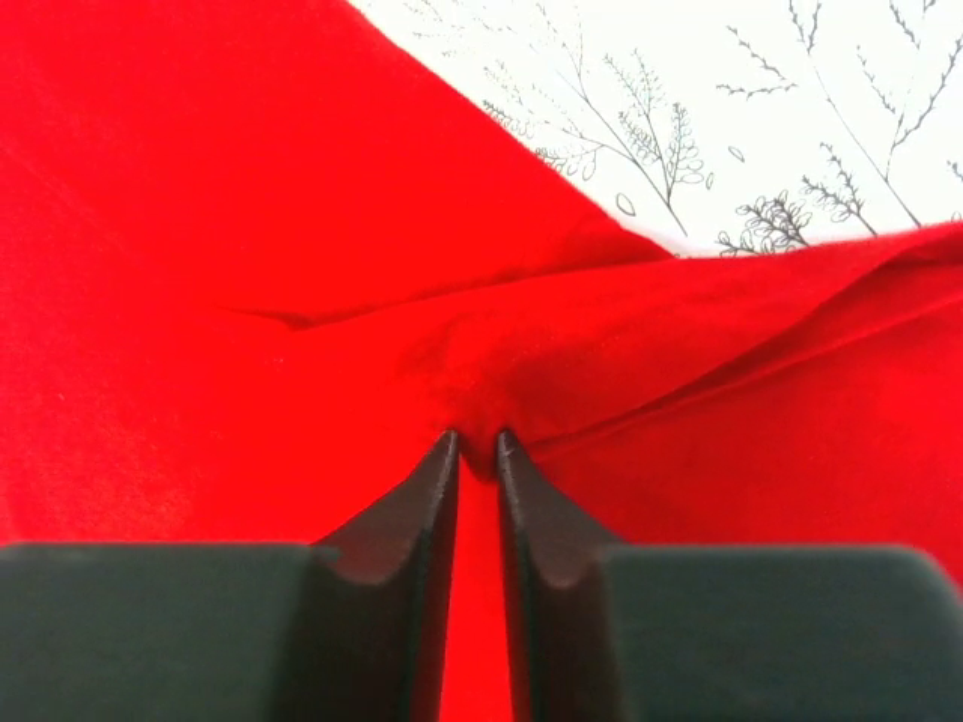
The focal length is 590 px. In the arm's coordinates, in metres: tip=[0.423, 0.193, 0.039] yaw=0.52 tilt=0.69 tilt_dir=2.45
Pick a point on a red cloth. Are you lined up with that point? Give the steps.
Red cloth: pixel (286, 263)
Spot straight below the gripper: (493, 423)
Gap right in the image: about -0.063 m
Gap up in the image: about 0.043 m
Image right, in the arm's axes = (cos(yaw), sin(yaw)) = (cos(0.52), sin(0.52)) = (0.868, 0.497)
Image up, in the arm's axes = (-sin(yaw), cos(yaw)) = (-0.497, 0.868)
Move = gap right * image right + gap up * image up = -0.063 * (0.868, 0.497) + 0.043 * (-0.497, 0.868) = (-0.076, 0.006) m
Target = tip + move = (0.423, 0.193) + (-0.076, 0.006) = (0.347, 0.199) m
Distance to move = sqrt((-0.076)^2 + 0.006^2) = 0.076 m
Lined up (within 0.02 m)? 0.076 >= 0.02, so no
